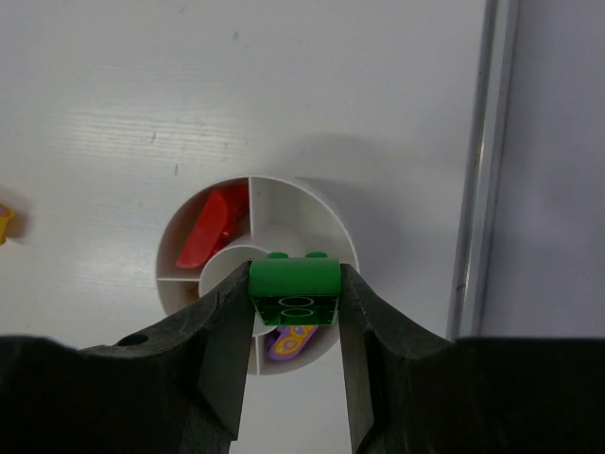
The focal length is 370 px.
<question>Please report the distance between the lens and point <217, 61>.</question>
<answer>around 33.0 centimeters</answer>
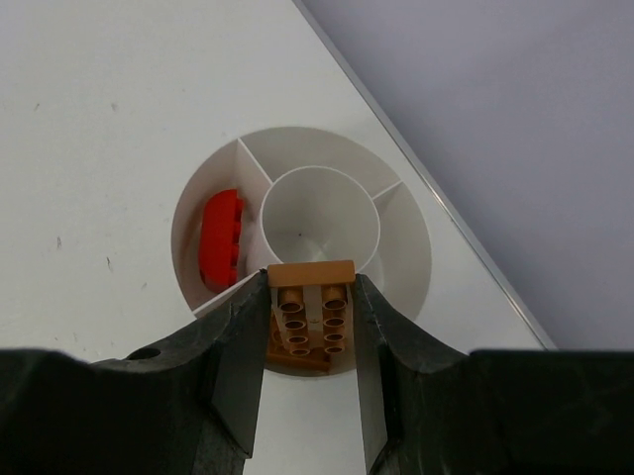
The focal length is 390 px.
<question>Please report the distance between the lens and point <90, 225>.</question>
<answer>around 27.5 centimeters</answer>
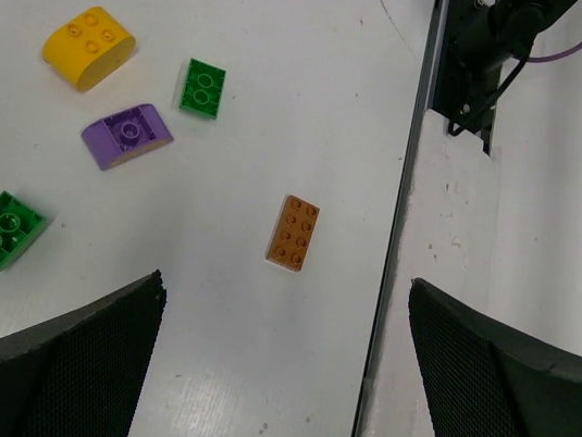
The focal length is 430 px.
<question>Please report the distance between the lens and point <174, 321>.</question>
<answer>around 33.3 centimeters</answer>
